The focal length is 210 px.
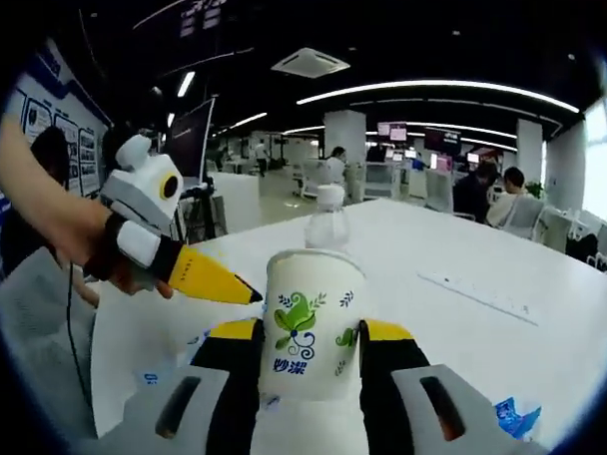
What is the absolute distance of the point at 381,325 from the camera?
0.097 m

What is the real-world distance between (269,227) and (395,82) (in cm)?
424.7

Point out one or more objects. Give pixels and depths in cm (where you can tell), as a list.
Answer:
- tabletop (538, 333)
- paper cup (308, 319): 9.7 cm

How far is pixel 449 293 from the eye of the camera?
29.9 centimetres

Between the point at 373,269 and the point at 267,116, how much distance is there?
220.02 inches

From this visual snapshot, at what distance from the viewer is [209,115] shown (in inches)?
18.37

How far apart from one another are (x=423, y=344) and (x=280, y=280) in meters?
0.231

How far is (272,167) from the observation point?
522.3 cm

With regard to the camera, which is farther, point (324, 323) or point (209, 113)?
point (209, 113)

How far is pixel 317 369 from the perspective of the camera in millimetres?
84

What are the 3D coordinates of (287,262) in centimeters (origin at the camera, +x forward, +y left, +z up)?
(11.6, 0.9, -2.0)

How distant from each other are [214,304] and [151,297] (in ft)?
0.437

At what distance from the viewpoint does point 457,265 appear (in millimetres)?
383

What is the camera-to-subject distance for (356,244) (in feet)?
1.690

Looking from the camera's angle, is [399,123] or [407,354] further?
[399,123]

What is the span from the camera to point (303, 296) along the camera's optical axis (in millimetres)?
104

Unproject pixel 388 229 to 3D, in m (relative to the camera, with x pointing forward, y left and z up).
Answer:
(0.613, -0.264, -0.008)

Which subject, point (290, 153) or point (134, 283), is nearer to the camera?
point (134, 283)
